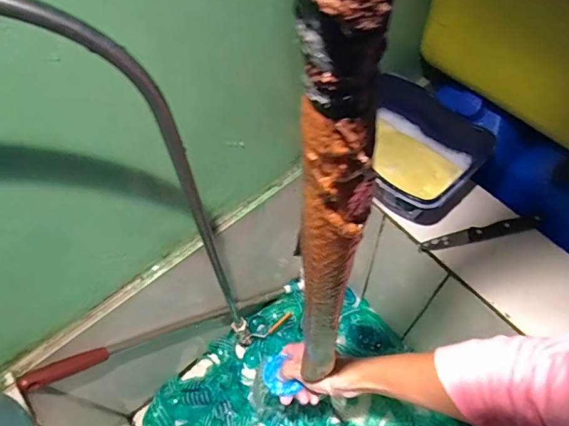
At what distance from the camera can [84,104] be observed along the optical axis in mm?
368

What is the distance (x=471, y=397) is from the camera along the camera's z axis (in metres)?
0.42

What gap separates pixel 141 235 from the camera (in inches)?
21.45

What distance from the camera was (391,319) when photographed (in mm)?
921

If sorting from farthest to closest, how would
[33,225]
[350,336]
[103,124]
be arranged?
1. [350,336]
2. [33,225]
3. [103,124]

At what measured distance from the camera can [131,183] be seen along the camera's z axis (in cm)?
46.4

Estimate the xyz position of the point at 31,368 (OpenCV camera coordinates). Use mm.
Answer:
(-296, 181, 518)

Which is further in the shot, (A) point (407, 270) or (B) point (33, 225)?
(A) point (407, 270)

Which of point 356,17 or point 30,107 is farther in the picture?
point 30,107

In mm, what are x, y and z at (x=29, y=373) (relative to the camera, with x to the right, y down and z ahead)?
(-296, 186, 514)

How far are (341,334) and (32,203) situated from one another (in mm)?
613

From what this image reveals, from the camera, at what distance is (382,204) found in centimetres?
61.6

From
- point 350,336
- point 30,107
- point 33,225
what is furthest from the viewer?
point 350,336

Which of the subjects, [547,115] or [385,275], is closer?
[547,115]

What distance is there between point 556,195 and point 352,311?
43.3cm

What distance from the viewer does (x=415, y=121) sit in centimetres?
64.9

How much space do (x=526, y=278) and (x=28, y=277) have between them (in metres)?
0.60

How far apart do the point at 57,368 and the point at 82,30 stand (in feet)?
1.47

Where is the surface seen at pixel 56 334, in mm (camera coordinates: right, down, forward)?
(-278, 149, 540)

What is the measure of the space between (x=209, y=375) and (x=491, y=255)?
0.55m

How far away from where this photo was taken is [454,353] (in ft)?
1.50

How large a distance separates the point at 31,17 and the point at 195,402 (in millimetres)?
740

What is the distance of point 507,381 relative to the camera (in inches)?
15.30
